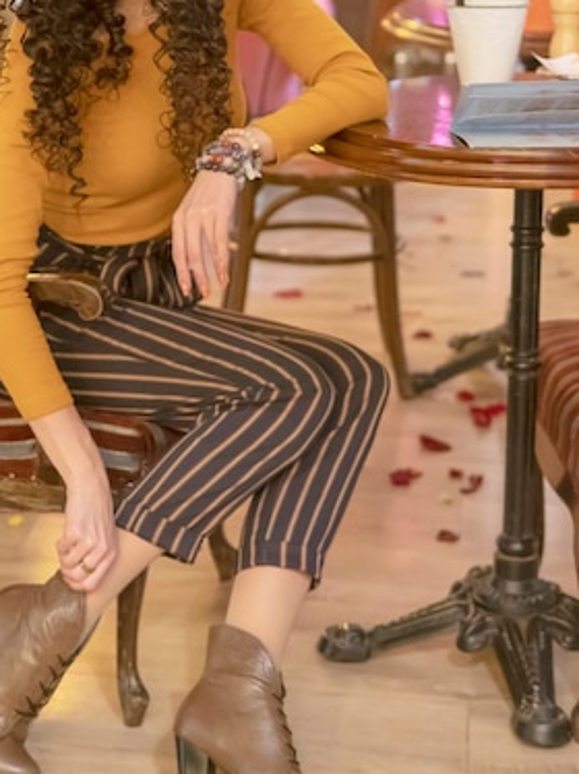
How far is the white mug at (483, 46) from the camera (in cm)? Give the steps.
Endpoints: (487, 7), (487, 84)
Real size ≈ 9.9 cm
Size in pixels = 84 − 7 = 77 px
Focal length ≈ 1710 px
Distance = focal length × real size ÷ size in pixels = 1710 × 9.9 ÷ 77 = 219.9 cm
